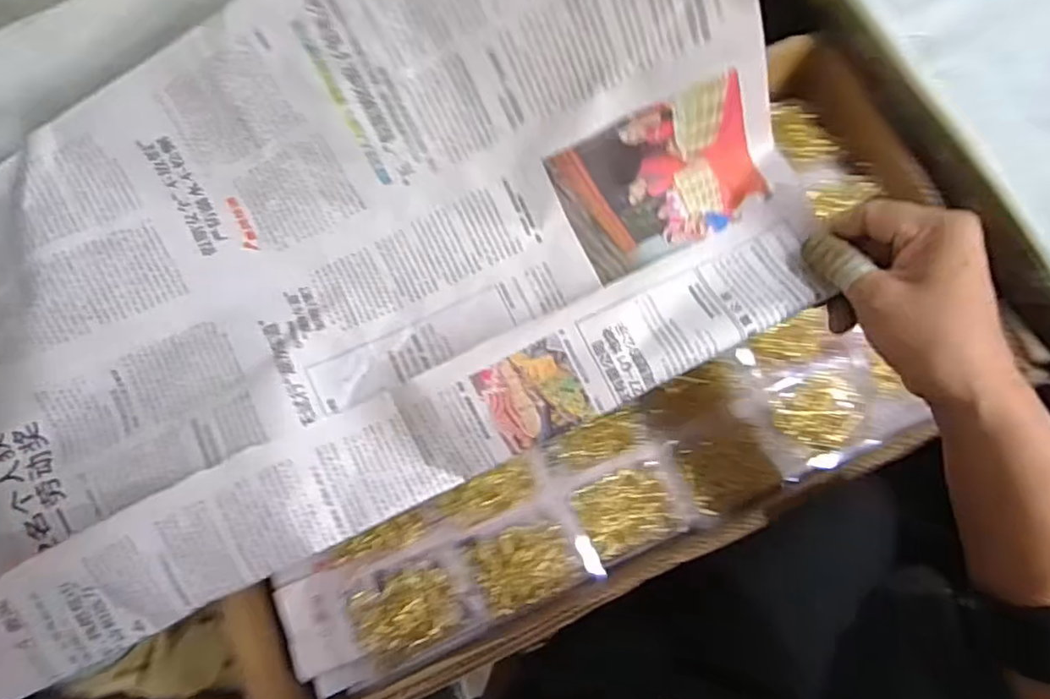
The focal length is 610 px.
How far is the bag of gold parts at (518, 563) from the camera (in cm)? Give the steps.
Edge pixels: (474, 582), (572, 541)
True size ≈ 7.5 cm
Size in pixels = √((572 − 474)² + (582 − 541)²) = 106 px
Distance from the camera = focal length × true size ÷ size in pixels = 610 × 7.5 ÷ 106 = 43.2 cm
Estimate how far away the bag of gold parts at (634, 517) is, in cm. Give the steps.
Edge pixels: (577, 526), (674, 481)
True size ≈ 7.6 cm
Size in pixels = √((674 − 577)² + (526 − 481)²) = 107 px
Distance from the camera = focal length × true size ÷ size in pixels = 610 × 7.6 ÷ 107 = 43.3 cm
